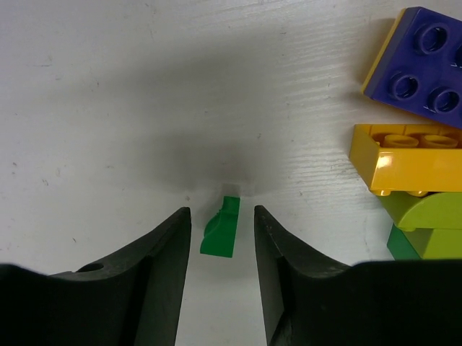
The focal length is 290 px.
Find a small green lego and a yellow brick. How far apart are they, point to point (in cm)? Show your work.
Small green lego: pixel (220, 232), depth ≈ 15.4 cm
Yellow brick: pixel (404, 159), depth ≈ 11.1 cm
Difference across the image ≈ 8.3 cm
Depth difference = 15.4 - 11.1 = 4.3 cm
Straight-line distance = sqrt(difference across the image^2 + depth difference^2) = sqrt(8.3^2 + 4.3^2) = 9.3 cm
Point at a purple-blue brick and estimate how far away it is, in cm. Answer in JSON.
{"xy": [422, 60], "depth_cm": 9.6}
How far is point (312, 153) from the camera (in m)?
0.147
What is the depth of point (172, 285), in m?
0.100
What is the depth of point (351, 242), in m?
0.172
